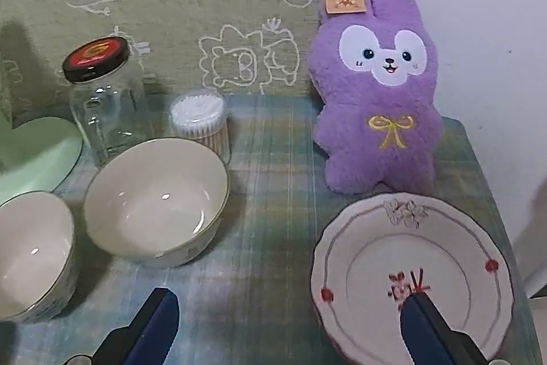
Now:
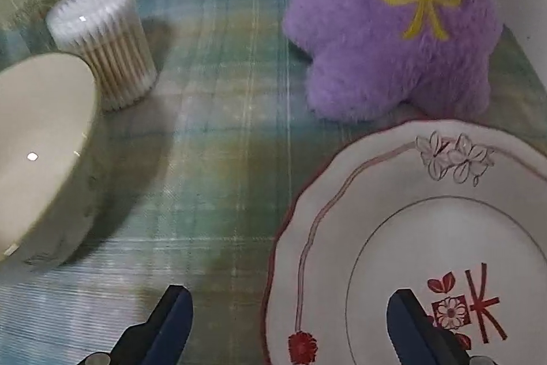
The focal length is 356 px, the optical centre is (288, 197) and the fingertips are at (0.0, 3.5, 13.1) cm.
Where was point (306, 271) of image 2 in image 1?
[328, 265]
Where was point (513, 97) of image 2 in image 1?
[454, 175]
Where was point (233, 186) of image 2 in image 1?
[284, 225]
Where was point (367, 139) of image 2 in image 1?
[358, 202]
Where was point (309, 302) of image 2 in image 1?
[329, 280]
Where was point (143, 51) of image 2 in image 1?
[225, 140]
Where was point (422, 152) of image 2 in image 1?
[386, 210]
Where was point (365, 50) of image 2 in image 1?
[358, 155]
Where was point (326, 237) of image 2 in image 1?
[337, 250]
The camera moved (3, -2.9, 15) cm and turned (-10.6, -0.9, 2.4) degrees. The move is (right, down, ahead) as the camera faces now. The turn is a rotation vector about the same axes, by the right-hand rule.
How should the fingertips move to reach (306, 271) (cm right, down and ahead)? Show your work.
Same point in image 1: (328, 265)
Lens distortion: small
Corrected for the turn = (328, 265) rotated by (10.6, 0.9, -2.4) degrees = (334, 197)
Disparity in y = 197 - 271 = -74 px
Pixels from centre = 197 - 197 = 0 px
Depth = (focal length * move down - pixels from centre * move ahead) / disparity = (356 * (-2.9) - 0 * 15) / (-74) = (-1032.4 - 0) / (-74) = -1032.4 / (-74) = 14.0 cm
Right of the camera = (x - centre x) * depth / focal length = (306 - 288) * 14.0 / 356 = 0.7 cm
Down from the camera = (y - centre y) * depth / focal length = (271 - 197) * 14.0 / 356 = 2.9 cm
Offset = (right, down, depth) - fingertips = (0.7, 2.9, 14.0) - (0.0, 3.5, 13.1) = (0.7, -0.6, 0.9) cm
Between the fingers? maybe
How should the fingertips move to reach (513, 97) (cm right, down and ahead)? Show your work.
Same point in image 1: (454, 175)
Lens distortion: too large to triangulate
Depth by eye ≈ 21.4 cm
Right of the camera ≈ 16.4 cm
Down from the camera ≈ -7.3 cm
Offset = (right, down, depth) - fingertips = (16.4, -7.3, 21.4) - (0.0, 3.5, 13.1) = (16.4, -10.8, 8.3) cm
Between the fingers? no
